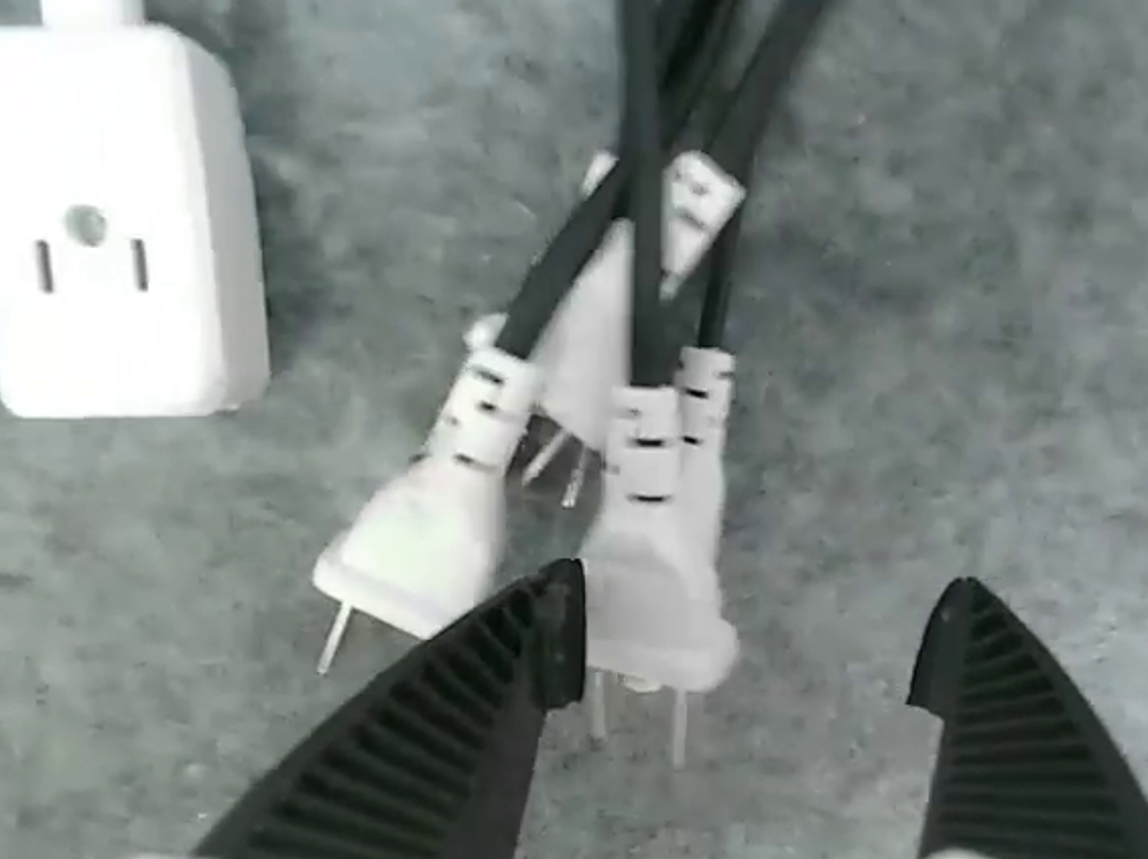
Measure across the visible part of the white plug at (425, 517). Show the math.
True size: about 1.8 cm
Edge pixels: (384, 487), (495, 570)
Size in the image = sqrt((495 - 384)^2 + (570 - 487)^2) = 139 px
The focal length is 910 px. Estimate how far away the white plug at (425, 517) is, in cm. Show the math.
Depth = focal length * true size / size in the image = 910 * 1.8 / 139 = 11.8 cm
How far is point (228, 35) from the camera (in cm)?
13.5
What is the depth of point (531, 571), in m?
0.159
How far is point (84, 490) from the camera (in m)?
0.147
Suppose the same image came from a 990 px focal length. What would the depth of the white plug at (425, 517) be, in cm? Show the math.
Depth = focal length * true size / size in the image = 990 * 1.8 / 139 = 12.8 cm
